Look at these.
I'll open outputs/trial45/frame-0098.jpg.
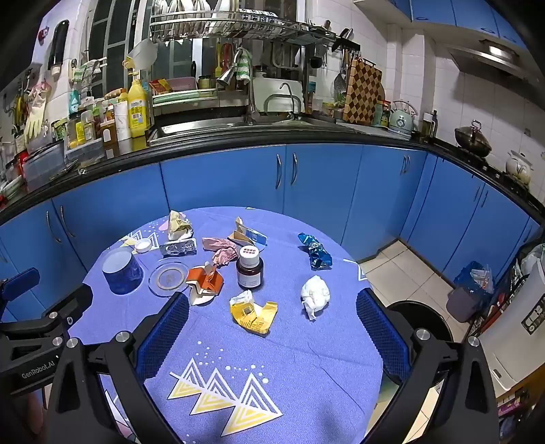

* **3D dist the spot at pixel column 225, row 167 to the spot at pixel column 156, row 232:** 25.6 cm
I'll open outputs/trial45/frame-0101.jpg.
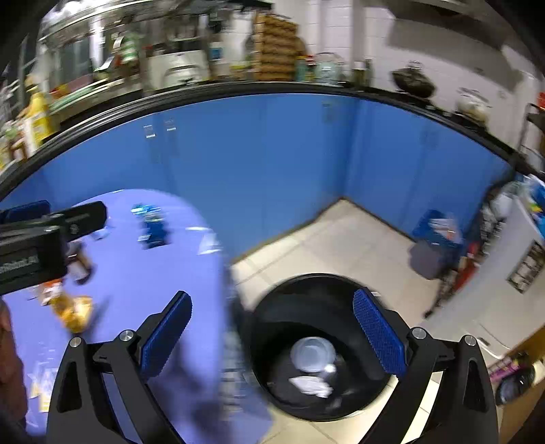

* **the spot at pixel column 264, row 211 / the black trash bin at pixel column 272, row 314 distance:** 65.7 cm
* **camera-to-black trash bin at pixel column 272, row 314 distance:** 33.7 cm
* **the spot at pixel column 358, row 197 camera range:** 133.5 cm
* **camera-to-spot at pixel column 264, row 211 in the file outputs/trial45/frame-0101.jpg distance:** 95.0 cm
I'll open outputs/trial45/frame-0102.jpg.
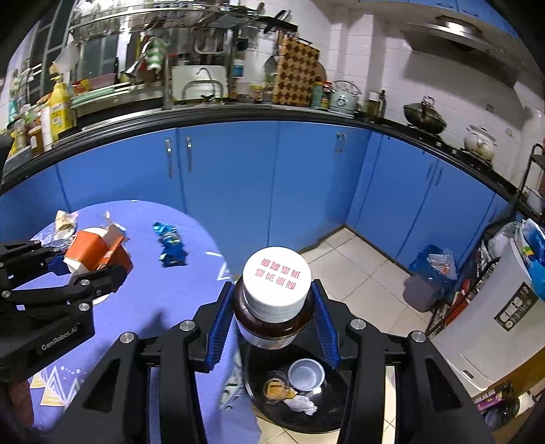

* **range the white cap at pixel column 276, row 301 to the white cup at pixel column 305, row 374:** 44.7 cm
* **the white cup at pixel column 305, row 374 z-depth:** 39.9 cm
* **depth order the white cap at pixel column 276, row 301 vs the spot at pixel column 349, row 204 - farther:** the spot at pixel column 349, row 204
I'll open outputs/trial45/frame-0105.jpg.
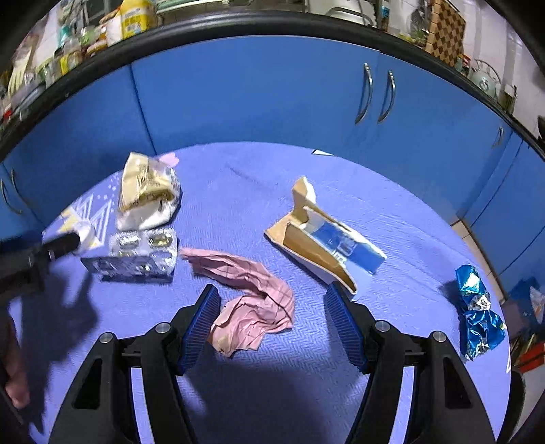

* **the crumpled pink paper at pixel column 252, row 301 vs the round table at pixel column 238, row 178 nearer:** the crumpled pink paper
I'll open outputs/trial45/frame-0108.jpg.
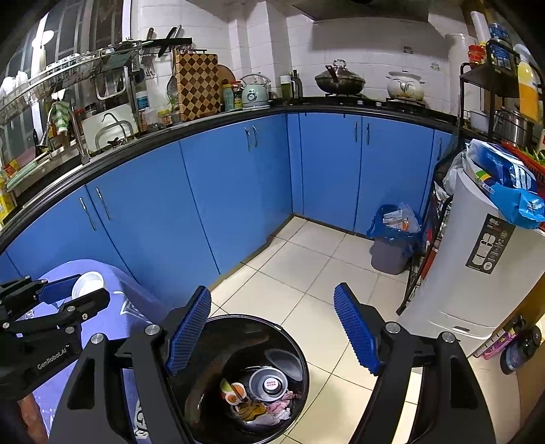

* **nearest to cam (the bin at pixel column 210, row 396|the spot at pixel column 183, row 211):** the bin at pixel column 210, row 396
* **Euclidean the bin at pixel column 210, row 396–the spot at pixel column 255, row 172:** 94.3 cm
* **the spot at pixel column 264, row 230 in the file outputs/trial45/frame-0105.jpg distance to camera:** 15.8 cm
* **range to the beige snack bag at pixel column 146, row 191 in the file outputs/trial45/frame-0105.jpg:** 15.1 cm
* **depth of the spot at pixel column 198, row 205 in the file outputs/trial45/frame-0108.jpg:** 81.4 cm
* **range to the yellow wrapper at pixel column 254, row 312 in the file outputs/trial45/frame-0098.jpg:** 28.6 cm
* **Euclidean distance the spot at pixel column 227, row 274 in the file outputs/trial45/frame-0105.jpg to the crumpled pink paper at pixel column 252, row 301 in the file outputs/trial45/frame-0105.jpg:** 2.3 cm
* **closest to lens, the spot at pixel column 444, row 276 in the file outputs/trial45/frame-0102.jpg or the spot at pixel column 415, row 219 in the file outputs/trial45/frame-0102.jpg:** the spot at pixel column 444, row 276 in the file outputs/trial45/frame-0102.jpg
